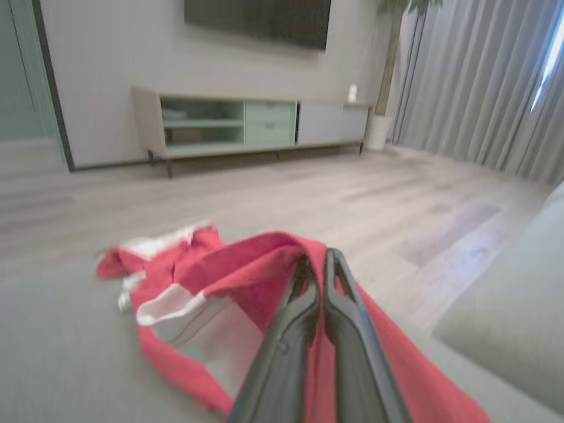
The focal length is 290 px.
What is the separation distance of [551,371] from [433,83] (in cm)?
360.2

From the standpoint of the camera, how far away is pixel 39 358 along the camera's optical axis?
0.29m

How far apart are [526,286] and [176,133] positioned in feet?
6.53

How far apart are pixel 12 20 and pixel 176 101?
1.48 metres

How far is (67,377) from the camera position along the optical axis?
0.27 metres

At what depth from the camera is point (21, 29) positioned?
7.666 ft

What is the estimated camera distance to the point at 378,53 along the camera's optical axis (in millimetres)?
3061

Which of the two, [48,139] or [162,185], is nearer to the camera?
[162,185]

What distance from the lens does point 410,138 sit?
3.55m

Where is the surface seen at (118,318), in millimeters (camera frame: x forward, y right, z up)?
(344, -183, -121)

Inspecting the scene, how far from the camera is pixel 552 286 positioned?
1.475ft

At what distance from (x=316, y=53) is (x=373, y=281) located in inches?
89.86

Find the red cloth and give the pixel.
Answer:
(246, 277)

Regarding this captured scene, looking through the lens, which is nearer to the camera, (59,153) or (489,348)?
(489,348)

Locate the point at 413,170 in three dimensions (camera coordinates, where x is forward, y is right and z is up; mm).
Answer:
(2541, 1174, 370)

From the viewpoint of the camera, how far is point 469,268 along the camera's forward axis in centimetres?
112.6

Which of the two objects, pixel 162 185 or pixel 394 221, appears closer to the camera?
pixel 394 221

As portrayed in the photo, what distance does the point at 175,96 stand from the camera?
5.947ft
